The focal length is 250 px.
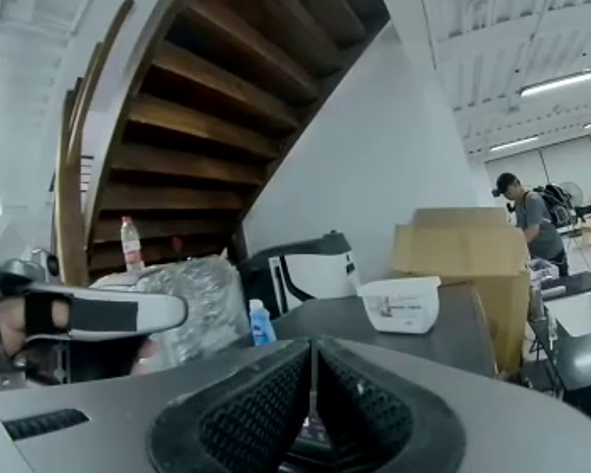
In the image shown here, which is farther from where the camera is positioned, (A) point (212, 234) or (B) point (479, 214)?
(A) point (212, 234)

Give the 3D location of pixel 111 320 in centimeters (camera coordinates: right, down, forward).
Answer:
(-11.3, 5.3, 13.6)

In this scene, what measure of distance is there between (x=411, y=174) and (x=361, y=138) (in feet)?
1.422

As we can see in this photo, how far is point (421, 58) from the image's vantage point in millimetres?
1559

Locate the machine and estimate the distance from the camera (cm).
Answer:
(320, 271), 139.5 cm

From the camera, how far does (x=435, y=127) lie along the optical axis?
1497 mm

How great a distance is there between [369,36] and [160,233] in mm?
2060

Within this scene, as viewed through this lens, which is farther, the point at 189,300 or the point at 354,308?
the point at 189,300

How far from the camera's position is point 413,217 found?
1561 millimetres

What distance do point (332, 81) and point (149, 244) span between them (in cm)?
181.8

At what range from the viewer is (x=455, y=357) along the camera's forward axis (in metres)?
0.321

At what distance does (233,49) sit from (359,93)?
96.3cm

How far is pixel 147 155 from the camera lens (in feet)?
4.160

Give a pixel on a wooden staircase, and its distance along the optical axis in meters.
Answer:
(218,76), 1.157 meters

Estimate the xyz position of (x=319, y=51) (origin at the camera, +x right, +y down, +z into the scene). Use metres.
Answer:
(0.138, -1.170, 1.365)

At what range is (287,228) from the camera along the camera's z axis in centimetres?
204.7

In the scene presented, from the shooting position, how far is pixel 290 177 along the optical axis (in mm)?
1962

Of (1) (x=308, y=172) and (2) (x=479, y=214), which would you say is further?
(1) (x=308, y=172)

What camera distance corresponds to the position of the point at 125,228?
93.6cm
